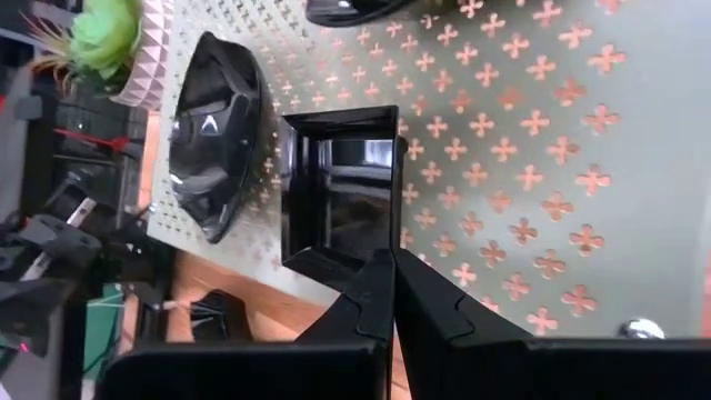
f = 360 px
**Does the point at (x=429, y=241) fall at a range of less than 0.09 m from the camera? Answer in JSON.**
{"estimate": false}

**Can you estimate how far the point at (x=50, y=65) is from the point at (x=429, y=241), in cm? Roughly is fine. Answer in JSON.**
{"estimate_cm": 47}

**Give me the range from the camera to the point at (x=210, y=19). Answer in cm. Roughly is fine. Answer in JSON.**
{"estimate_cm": 24}

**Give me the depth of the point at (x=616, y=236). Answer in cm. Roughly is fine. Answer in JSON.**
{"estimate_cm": 9}

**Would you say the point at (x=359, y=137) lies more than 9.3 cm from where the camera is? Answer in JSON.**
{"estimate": true}

